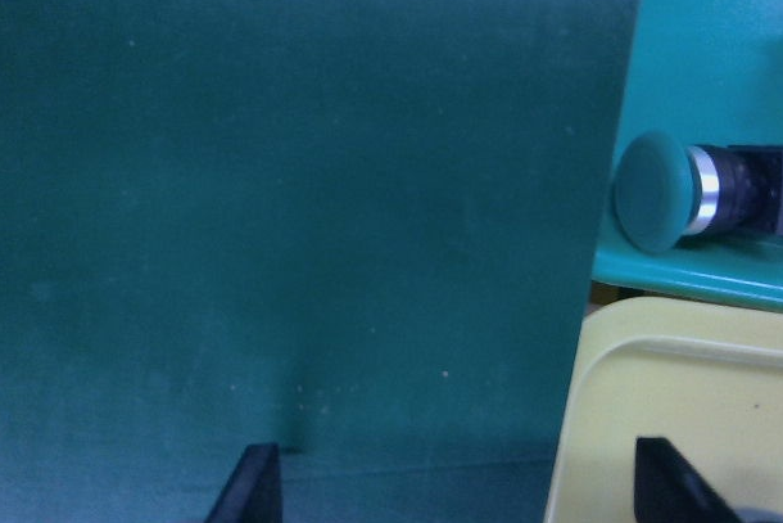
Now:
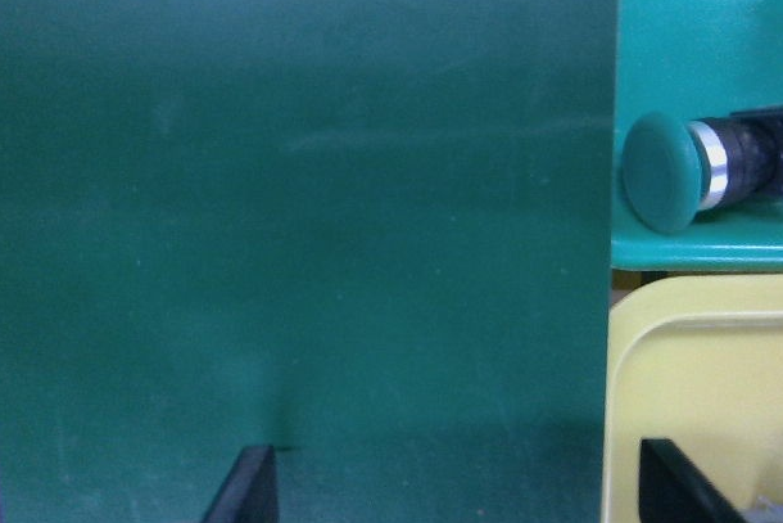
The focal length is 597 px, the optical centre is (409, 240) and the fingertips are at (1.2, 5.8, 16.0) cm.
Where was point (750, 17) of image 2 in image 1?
[760, 55]
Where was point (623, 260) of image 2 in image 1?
[603, 272]
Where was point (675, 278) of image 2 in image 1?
[651, 298]
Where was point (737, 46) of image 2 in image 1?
[744, 81]
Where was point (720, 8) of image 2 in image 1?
[733, 41]
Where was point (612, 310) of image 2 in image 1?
[585, 320]
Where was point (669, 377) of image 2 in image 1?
[630, 398]
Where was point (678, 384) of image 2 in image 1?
[637, 407]
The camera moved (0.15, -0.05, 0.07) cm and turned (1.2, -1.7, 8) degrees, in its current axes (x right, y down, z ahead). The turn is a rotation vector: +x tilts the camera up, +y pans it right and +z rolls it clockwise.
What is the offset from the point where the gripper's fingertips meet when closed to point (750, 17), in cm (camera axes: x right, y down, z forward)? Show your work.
In image 1: (760, 55)
Lens distortion: small
With the camera's turn undone = (760, 55) rotated by (-1.2, 1.7, -8) degrees = (753, 17)
Shift in x = 753 - 750 = 3 px, too small to triangulate
Depth: about 21.1 cm
Right of the camera = (x - centre x) * depth / focal length = (750 - 409) * 21.1 / 597 = 12.1 cm
Down from the camera = (y - centre y) * depth / focal length = (17 - 240) * 21.1 / 597 = -7.9 cm
Offset = (right, down, depth) - fingertips = (12.1, -7.9, 21.1) - (1.2, 5.8, 16.0) = (10.9, -13.7, 5.1) cm
Between the fingers? no
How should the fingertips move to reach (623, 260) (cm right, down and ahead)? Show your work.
In image 1: (603, 272)
Lens distortion: small
With the camera's turn undone = (603, 272) rotated by (-1.2, 1.7, -8) degrees = (626, 256)
Shift in y = 256 - 260 = -4 px, too small to triangulate
Depth: about 19.5 cm
Right of the camera = (x - centre x) * depth / focal length = (623 - 409) * 19.5 / 597 = 7.0 cm
Down from the camera = (y - centre y) * depth / focal length = (260 - 240) * 19.5 / 597 = 0.7 cm
Offset = (right, down, depth) - fingertips = (7.0, 0.7, 19.5) - (1.2, 5.8, 16.0) = (5.8, -5.1, 3.5) cm
Between the fingers? no
